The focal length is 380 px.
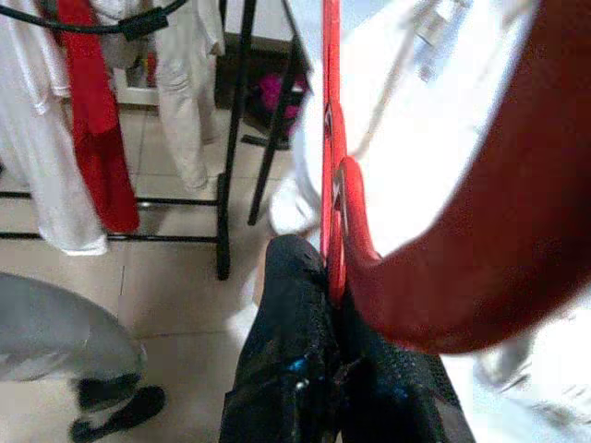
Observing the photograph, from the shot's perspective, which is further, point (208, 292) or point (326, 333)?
point (208, 292)

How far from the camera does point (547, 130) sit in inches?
2.28

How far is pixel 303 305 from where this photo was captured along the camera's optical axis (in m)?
0.069

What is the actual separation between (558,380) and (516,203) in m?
0.208

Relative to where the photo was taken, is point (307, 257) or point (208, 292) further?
point (208, 292)

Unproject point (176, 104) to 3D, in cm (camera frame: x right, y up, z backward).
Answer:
(-21.1, 20.5, -67.4)

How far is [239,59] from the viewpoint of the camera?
715 millimetres

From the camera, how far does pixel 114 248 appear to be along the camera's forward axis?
0.971 meters

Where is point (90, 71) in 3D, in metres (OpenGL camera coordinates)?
(-0.305, 0.222, -0.561)

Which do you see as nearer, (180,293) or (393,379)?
(393,379)

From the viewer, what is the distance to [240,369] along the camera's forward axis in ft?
0.210

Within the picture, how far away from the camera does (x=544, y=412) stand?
226 millimetres

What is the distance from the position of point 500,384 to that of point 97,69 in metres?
0.633

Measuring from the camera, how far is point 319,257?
0.089 metres

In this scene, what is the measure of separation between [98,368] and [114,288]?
480 millimetres

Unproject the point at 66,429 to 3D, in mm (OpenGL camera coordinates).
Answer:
(-442, -411, -732)

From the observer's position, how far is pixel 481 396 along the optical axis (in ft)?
0.758

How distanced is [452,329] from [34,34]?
0.675m

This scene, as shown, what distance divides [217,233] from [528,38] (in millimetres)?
986

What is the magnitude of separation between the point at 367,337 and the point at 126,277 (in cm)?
97.3

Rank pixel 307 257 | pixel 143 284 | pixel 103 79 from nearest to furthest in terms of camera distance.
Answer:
pixel 307 257 < pixel 103 79 < pixel 143 284

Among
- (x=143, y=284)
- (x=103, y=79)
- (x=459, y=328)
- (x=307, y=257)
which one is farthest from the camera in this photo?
(x=143, y=284)

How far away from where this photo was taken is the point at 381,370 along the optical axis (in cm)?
6.5
